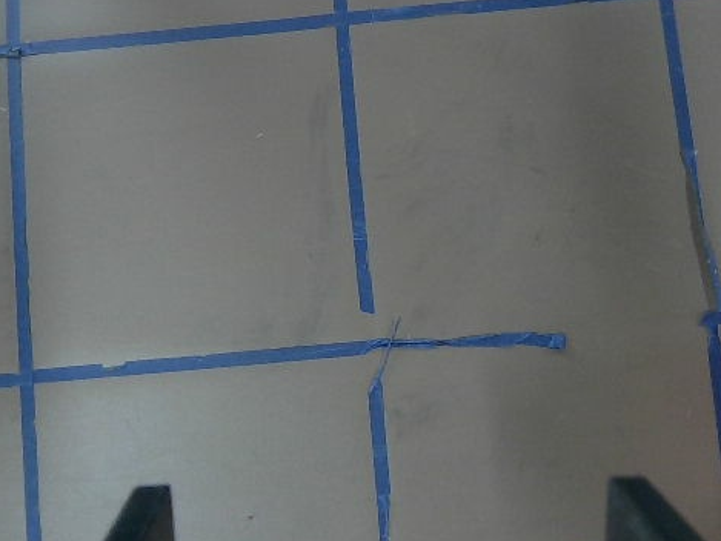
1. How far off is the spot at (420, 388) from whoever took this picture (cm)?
50.1cm
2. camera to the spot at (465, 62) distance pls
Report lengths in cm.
51.4cm
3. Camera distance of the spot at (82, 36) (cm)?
51.1cm
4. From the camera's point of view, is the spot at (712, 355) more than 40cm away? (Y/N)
Y
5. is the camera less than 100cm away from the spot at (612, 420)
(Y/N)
Y
